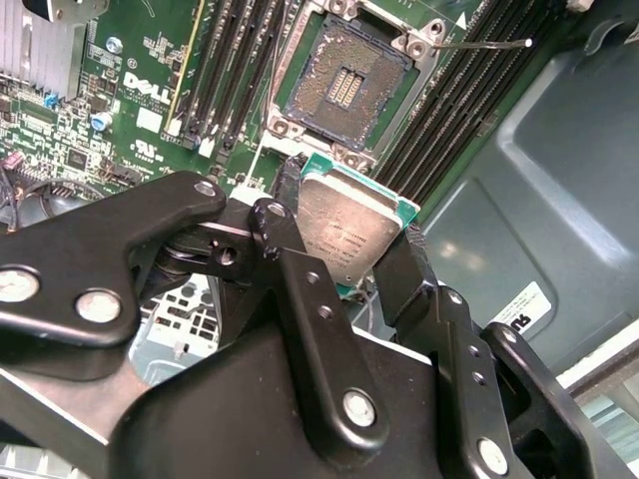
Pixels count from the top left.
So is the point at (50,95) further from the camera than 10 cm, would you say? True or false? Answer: true
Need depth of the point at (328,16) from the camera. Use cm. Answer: 19.7 cm
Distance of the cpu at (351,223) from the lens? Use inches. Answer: 5.7 in
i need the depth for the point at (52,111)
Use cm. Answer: 23.0 cm
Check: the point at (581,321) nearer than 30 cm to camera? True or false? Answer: true
